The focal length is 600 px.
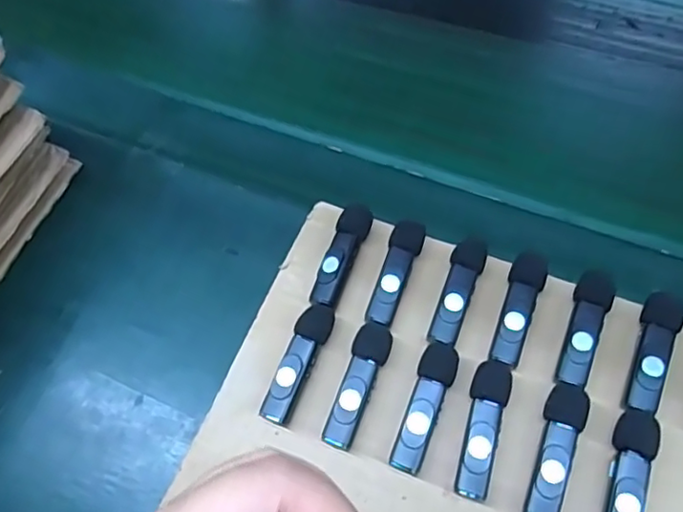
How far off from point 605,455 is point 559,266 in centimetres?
12.2

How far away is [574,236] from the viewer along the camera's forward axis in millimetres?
383

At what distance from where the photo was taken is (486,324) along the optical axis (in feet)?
1.05

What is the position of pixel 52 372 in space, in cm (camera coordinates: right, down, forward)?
(-17.6, 7.1, 36.6)

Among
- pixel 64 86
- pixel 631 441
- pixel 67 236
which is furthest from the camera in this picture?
pixel 64 86

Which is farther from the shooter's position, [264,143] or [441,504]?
[264,143]

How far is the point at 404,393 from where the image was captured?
306 mm

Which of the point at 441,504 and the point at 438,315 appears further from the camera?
the point at 438,315

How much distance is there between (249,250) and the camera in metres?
0.39

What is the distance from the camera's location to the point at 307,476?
0.16 m

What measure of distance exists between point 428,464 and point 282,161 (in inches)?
9.09

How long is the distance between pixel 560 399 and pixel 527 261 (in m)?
0.08

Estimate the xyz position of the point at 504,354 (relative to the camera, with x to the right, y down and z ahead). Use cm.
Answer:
(8.4, 5.1, 31.0)

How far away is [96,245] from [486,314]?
25.5 centimetres

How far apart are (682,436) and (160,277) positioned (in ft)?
1.00

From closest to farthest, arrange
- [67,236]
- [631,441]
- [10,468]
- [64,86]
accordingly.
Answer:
[631,441] < [10,468] < [67,236] < [64,86]

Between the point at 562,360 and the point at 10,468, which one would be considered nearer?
the point at 562,360

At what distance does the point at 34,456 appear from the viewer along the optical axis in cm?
34.7

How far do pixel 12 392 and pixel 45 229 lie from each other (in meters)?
0.11

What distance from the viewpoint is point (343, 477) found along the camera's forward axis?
0.972ft

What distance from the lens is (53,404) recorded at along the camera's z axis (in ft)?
1.17

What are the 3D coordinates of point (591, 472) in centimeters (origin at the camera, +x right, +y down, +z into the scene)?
(11.8, 10.2, 28.4)

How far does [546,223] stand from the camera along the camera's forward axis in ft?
1.28
